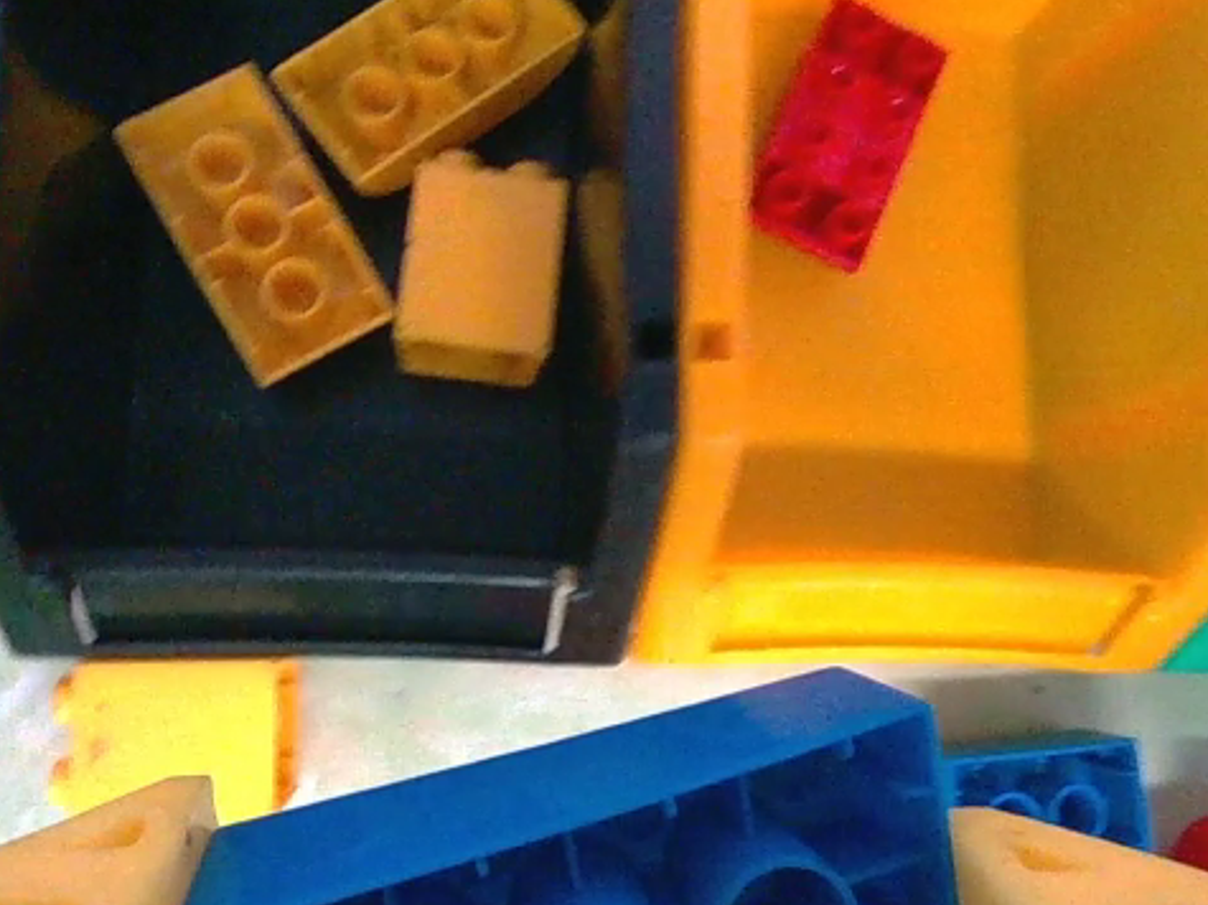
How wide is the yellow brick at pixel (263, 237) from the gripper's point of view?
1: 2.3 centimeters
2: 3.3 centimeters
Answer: 2
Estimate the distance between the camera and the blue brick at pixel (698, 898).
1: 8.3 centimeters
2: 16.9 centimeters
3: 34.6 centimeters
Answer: 1
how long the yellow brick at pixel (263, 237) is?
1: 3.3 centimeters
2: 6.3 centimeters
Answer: 2
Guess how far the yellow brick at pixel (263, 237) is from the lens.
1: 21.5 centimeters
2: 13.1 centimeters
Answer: 1
